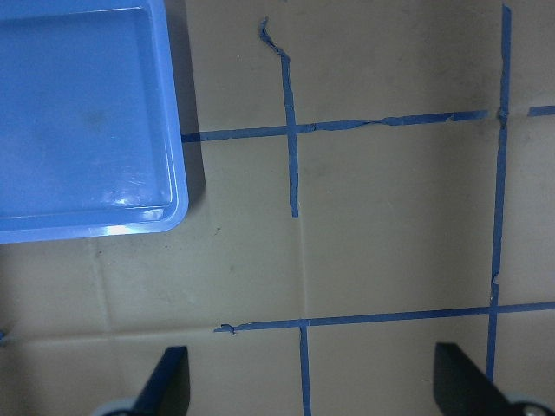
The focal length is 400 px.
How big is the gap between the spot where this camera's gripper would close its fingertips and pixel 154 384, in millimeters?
65

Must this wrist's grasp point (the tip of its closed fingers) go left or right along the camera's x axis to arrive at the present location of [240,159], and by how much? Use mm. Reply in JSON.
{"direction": "left", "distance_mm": 55}

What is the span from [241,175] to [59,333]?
0.30 metres

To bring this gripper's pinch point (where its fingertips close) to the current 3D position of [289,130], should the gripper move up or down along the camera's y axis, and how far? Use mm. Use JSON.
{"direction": "up", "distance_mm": 146}

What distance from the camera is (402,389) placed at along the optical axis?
51.8 centimetres

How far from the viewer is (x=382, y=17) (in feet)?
1.39

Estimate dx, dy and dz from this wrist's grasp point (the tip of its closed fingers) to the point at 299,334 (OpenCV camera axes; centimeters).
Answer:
(1.4, 9.8, 34.1)

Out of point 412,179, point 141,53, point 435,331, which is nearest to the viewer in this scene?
point 141,53

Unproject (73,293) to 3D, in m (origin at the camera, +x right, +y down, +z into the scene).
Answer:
(-0.249, 0.102, 0.488)

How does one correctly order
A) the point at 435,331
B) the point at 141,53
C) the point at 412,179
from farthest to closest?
the point at 435,331
the point at 412,179
the point at 141,53

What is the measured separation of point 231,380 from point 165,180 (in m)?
0.27

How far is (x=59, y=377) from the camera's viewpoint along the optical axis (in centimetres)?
51.3

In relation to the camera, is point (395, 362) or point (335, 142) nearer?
point (335, 142)

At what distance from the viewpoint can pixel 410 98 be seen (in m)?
0.44

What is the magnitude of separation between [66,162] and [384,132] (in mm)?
358

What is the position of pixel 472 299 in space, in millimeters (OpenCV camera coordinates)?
(236, 110, 491)

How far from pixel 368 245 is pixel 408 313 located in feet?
0.34

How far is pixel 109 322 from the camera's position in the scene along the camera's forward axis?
0.50m

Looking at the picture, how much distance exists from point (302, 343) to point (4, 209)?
0.39 m

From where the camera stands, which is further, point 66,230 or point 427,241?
point 427,241

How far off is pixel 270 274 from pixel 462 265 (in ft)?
0.75

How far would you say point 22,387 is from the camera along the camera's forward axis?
516mm

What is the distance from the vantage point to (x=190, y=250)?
1.566 feet

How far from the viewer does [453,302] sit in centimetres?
49.2

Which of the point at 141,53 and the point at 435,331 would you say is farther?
the point at 435,331

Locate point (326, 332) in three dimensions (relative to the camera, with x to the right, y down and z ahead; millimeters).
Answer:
(59, 153, 502)

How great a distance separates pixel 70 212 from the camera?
465 millimetres
